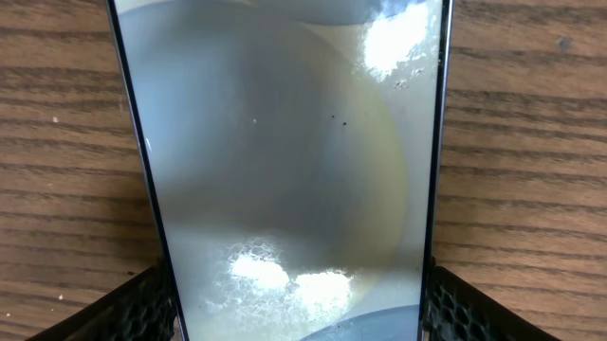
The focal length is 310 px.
### Is pixel (x=122, y=231) less than 0.2 meters away from where the picture was taken? Answer yes or no.
Yes.

### Is pixel (x=256, y=181) in excess of 0.033 meters from the lens? Answer yes or no.
Yes.

### How far away from the viewer does pixel (x=171, y=34) sit?
0.070 meters.

### Say how far pixel (x=170, y=113) is from pixel (x=122, y=231).
0.043 meters.

### how far is pixel (x=171, y=34) from pixel (x=443, y=279) in real life
0.092 meters.

